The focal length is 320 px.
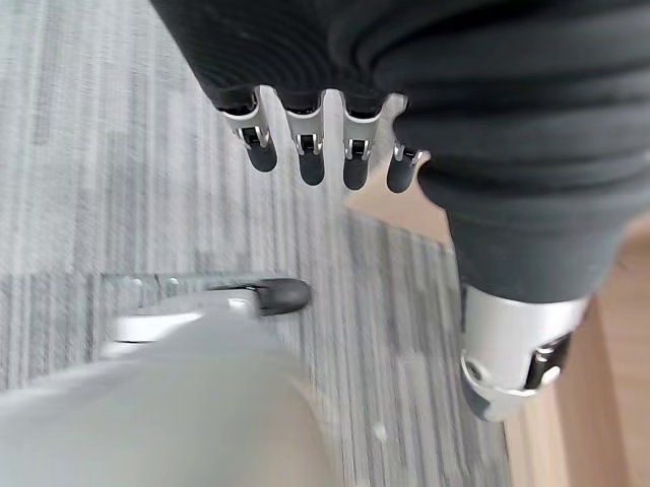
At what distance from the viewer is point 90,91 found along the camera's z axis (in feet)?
1.888

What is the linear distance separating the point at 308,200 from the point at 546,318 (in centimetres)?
63.8

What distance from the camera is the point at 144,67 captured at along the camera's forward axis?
617mm

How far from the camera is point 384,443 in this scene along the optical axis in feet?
2.109

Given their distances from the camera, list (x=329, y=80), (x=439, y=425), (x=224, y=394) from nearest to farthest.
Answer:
1. (x=329, y=80)
2. (x=224, y=394)
3. (x=439, y=425)

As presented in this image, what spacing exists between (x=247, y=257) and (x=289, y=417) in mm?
442

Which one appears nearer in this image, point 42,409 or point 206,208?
point 42,409

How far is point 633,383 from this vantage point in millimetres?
796

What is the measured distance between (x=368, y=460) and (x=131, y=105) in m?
0.810

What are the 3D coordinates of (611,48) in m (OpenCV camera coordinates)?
(0.034, -0.026, 0.038)

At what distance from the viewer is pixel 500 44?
0.042 meters

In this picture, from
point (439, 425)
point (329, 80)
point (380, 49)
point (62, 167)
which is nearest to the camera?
point (380, 49)

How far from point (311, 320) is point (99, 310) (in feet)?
1.167

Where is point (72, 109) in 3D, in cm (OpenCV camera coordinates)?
(-45.4, -26.6, 55.9)

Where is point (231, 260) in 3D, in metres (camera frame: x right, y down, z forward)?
(-0.191, -0.001, 0.601)

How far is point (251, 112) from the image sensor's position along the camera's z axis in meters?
0.127

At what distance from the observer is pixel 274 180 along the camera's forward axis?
0.662m

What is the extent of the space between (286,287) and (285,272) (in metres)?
0.044

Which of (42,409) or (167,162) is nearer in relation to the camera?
(42,409)

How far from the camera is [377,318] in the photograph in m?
0.687

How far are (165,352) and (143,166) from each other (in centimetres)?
48.8

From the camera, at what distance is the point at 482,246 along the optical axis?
0.062m

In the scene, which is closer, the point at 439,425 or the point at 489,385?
the point at 489,385
